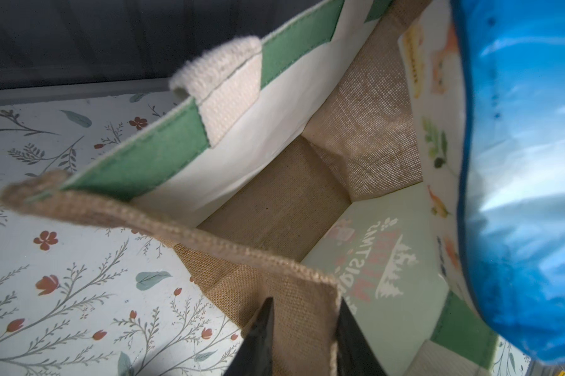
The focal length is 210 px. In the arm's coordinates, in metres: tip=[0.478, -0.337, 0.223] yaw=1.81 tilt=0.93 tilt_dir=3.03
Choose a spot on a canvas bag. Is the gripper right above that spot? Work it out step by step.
Canvas bag: at (316, 81)
Going straight down, the gripper lands at: (235, 288)
Error right in the image ≈ 0.014 m
Error up in the image ≈ 0.136 m
Image right, in the arm's axes = (cos(yaw), sin(yaw)) = (cos(1.81), sin(1.81)) = (-0.237, 0.972)
Image up, in the arm's axes = (-sin(yaw), cos(yaw)) = (-0.972, -0.237)
Move = error right × image right + error up × image up = 0.014 × (-0.237, 0.972) + 0.136 × (-0.972, -0.237) = (-0.136, -0.019) m
Target = tip + move = (0.478, -0.337) + (-0.136, -0.019) = (0.342, -0.356) m
Distance to move = √((-0.136)² + (-0.019)²) = 0.137 m
Lined up (within 0.02 m)? 0.137 ≥ 0.02, so no
